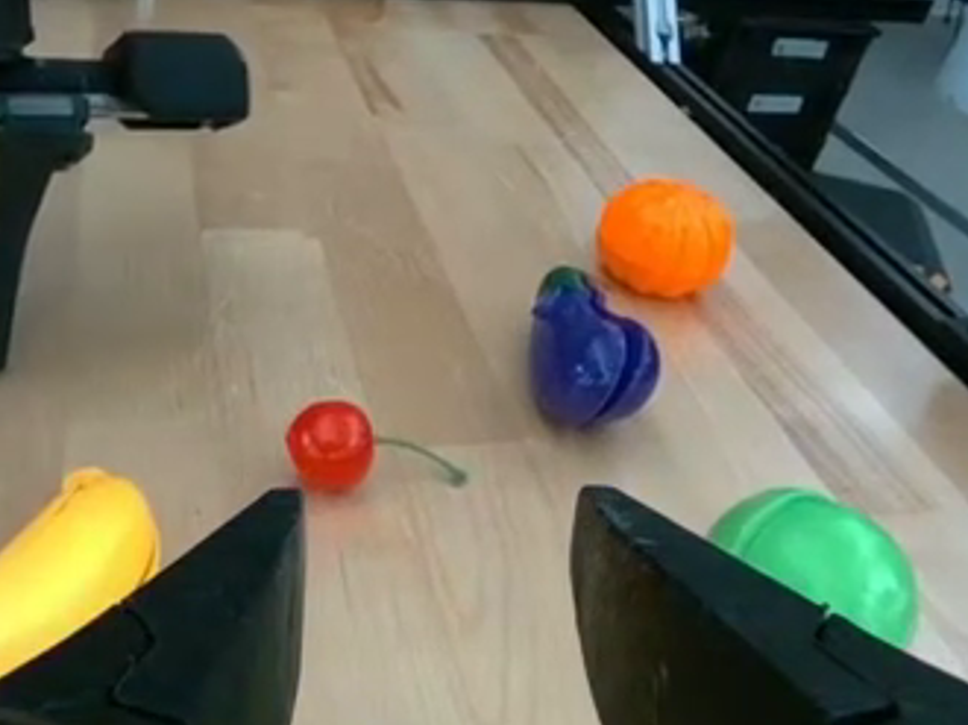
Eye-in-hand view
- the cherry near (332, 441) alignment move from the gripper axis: left 1.6cm, down 5.5cm
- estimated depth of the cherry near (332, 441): 26.4cm
